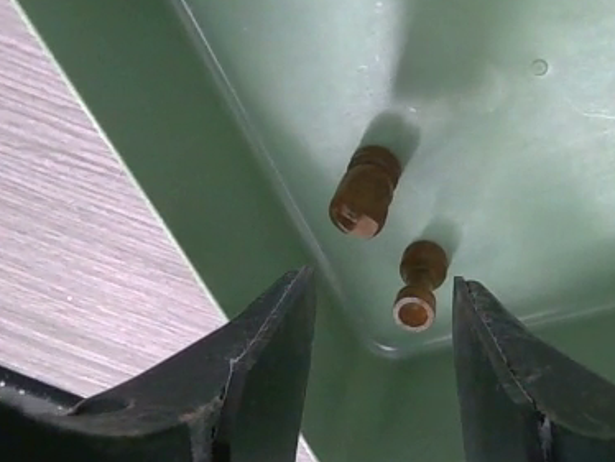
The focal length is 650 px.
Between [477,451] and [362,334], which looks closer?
[477,451]

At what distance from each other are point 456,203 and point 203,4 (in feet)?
0.33

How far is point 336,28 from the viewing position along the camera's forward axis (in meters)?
0.19

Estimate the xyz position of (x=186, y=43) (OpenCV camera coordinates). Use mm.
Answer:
(-36, -57, 199)

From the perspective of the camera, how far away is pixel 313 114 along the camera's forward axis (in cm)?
20.7

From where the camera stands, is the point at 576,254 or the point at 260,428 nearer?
the point at 260,428

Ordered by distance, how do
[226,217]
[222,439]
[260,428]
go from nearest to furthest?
[222,439] → [260,428] → [226,217]

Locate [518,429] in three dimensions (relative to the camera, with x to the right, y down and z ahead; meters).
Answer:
(0.024, 0.023, 0.072)

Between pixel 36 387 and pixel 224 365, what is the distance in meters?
0.26

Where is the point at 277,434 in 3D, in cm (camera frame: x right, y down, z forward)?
(-0.5, 3.4, 10.9)

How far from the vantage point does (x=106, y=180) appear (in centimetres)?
24.5

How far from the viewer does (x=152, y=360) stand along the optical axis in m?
0.29

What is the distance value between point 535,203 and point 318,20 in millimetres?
89

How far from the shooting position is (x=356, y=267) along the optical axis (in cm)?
23.2

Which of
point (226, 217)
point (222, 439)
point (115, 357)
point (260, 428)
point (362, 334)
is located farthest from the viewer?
point (115, 357)

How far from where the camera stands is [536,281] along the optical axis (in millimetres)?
215

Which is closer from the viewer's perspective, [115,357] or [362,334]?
[362,334]

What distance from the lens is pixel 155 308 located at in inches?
10.69

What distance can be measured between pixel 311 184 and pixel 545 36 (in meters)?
0.09

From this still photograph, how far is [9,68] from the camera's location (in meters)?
0.23

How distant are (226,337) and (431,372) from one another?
0.14 m

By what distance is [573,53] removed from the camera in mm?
175

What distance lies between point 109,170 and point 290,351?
0.479ft
